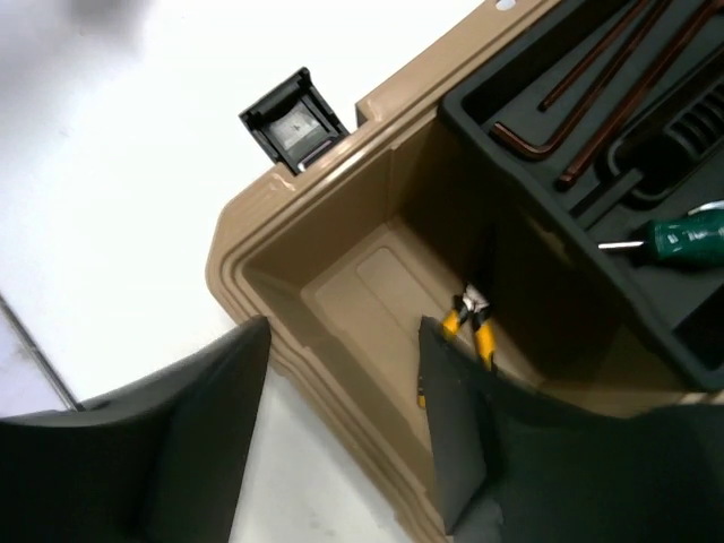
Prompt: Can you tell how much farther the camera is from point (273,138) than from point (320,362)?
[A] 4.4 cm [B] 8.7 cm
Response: [A] 4.4 cm

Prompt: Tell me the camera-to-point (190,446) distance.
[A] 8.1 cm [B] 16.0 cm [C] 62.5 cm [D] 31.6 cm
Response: [A] 8.1 cm

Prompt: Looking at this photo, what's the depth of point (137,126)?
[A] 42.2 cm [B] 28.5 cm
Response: [A] 42.2 cm

